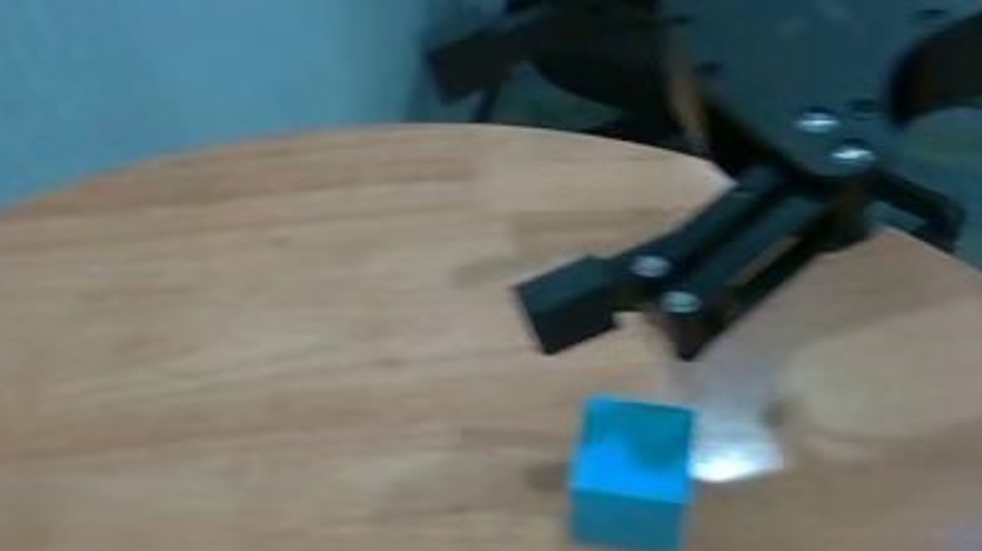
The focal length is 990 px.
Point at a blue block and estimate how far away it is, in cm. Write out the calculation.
Pixel: (630, 459)
Edges: (620, 546), (644, 402)
Apparent span = √((644 - 620)² + (546 - 402)²) = 146 px
Real span ≈ 4.0 cm
Distance = focal length × real span / apparent span = 990 × 4.0 / 146 = 27.1 cm
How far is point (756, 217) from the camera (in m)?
0.188
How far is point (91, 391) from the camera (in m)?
0.331
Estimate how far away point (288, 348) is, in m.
0.332
